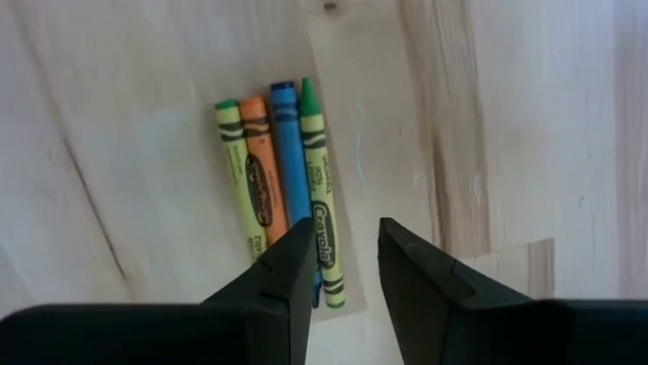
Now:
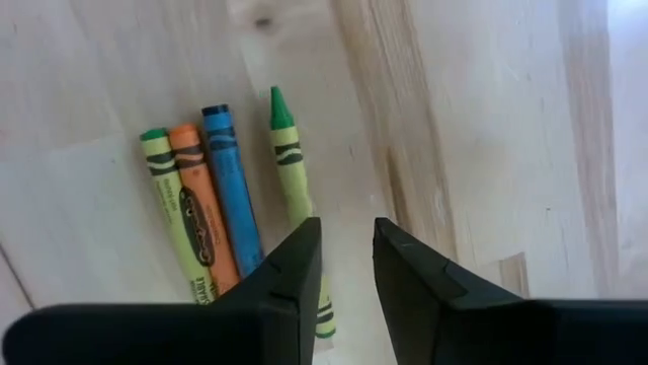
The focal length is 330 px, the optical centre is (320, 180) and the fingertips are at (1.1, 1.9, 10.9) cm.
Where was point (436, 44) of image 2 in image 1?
[490, 33]
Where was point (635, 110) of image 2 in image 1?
out of view
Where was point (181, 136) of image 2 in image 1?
[250, 107]
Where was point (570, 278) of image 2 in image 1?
[597, 267]
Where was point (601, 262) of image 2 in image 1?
[629, 254]
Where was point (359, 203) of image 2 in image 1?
[404, 180]
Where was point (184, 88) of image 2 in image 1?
[255, 64]
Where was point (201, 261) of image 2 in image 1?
[260, 221]
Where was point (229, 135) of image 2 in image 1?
[293, 109]
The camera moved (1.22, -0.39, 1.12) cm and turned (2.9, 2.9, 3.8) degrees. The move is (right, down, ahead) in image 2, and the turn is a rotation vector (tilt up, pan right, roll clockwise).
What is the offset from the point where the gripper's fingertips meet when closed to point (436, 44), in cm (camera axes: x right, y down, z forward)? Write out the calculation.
Same point in image 1: (490, 33)
Lens distortion: small
With the camera's turn undone = (490, 33) rotated by (-2.9, -2.9, -3.8) degrees = (457, 46)
Disparity in x = 457 − 436 = 21 px
Pixels from centre = 457 − 320 = 137 px
Depth = (focal length × move right − pixels from centre × move ahead) ÷ disparity = (330 × 1.22 − 137 × 1.12) ÷ 21 = (402.6 − 153.44) ÷ 21 = 249.16 ÷ 21 = 11.9 cm
Right of the camera = (x − centre x) × depth ÷ focal length = (436 − 320) × 11.9 ÷ 330 = 4.2 cm
Down from the camera = (y − centre y) × depth ÷ focal length = (44 − 180) × 11.9 ÷ 330 = -4.9 cm
From the fingertips = (right, down, depth) − fingertips = (4.2, -4.9, 11.9) − (1.1, 1.9, 10.9) = (3.1, -6.8, 1.0) cm
Would the fingertips close on that exact spot? no
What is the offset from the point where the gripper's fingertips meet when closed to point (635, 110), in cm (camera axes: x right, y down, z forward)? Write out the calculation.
Same point in image 1: out of view, so can't triangulate
Depth ≈ 12.7 cm
Right of the camera ≈ 12.3 cm
Down from the camera ≈ -2.8 cm
From the fingertips = (right, down, depth) − fingertips = (12.3, -2.8, 12.7) − (1.1, 1.9, 10.9) = (11.2, -4.7, 1.8) cm
Would the fingertips close on that exact spot? no
